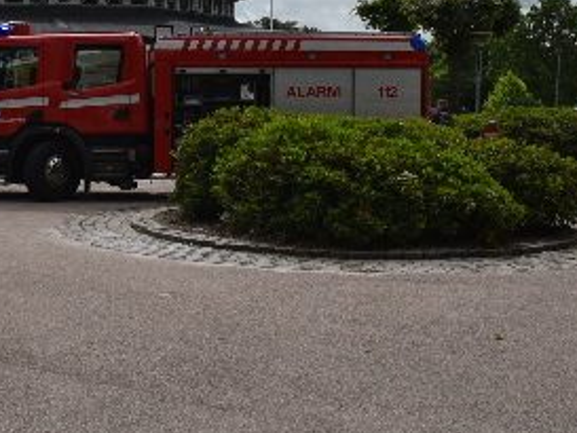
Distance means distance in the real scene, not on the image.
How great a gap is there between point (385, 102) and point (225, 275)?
1111cm

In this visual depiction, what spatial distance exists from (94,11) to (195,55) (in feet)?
94.5

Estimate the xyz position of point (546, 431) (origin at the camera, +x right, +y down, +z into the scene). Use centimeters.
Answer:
(127, 106, 672)

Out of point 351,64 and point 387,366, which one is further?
point 351,64

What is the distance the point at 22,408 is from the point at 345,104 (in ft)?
53.9

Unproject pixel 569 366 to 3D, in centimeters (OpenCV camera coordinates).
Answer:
(175, 93, 846)

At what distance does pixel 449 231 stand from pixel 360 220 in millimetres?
1086

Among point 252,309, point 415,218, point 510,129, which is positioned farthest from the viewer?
point 510,129

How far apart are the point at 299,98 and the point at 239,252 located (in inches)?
353

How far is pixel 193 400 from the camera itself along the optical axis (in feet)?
23.5

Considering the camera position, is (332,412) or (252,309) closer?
(332,412)

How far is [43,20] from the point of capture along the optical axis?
158 ft

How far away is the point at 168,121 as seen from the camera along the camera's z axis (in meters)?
21.7

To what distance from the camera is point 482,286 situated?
39.4 ft

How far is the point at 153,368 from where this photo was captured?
7.98m

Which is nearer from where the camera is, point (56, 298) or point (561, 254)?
point (56, 298)

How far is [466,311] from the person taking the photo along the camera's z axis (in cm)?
1055

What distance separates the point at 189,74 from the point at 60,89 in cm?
224

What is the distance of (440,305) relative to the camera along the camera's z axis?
1083 cm

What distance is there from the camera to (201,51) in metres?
22.0

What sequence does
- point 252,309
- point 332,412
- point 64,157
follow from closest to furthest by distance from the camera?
point 332,412 → point 252,309 → point 64,157

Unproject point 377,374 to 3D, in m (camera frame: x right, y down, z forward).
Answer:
(0.52, 0.95, 7.99)

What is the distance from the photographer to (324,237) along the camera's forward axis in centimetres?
1403
